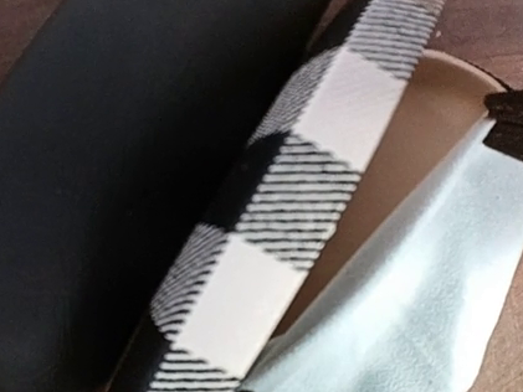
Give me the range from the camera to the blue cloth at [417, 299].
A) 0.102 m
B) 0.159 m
A
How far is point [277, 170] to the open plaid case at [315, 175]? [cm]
0.5 cm
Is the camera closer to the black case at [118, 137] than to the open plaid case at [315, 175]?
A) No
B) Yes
A
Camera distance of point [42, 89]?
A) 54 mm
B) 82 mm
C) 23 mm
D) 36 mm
B
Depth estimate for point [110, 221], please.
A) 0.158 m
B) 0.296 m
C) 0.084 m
C
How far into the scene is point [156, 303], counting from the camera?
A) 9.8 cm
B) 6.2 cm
B
